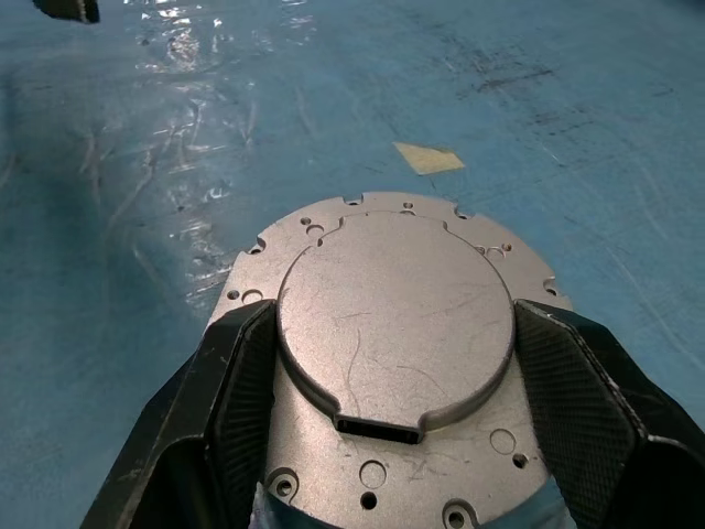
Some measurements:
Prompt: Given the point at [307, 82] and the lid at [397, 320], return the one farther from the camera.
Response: The point at [307, 82]

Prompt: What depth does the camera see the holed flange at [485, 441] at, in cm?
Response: 8.2 cm

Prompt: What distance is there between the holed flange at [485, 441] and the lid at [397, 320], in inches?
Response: 1.1 in

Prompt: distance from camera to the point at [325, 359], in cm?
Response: 8.7 cm

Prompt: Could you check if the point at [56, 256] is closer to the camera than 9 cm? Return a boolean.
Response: False

